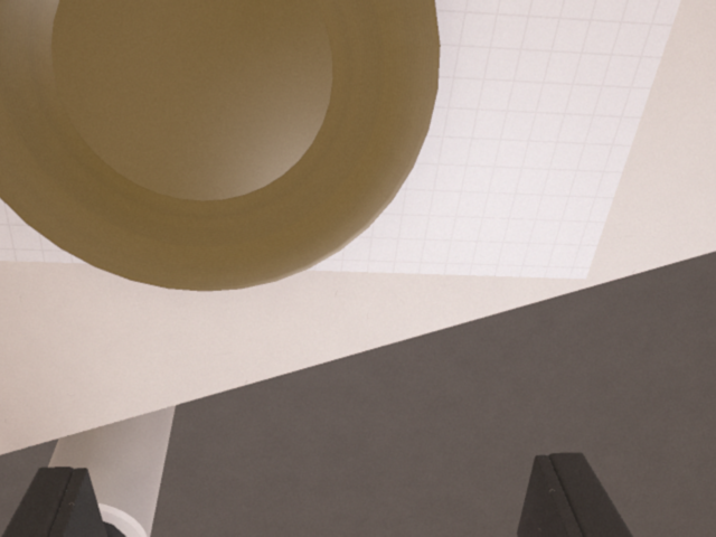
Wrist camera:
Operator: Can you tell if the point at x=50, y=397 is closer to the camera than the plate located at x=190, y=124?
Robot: no
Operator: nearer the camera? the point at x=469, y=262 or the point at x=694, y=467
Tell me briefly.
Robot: The point at x=469, y=262.
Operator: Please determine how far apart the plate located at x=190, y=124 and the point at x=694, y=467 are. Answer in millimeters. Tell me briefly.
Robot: Around 1598 millimeters.
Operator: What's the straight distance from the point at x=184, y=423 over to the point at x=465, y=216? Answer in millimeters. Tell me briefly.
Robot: The distance is about 1098 millimeters.
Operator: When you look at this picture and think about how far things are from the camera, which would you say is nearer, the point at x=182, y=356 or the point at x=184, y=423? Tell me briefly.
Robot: The point at x=182, y=356 sits closer.
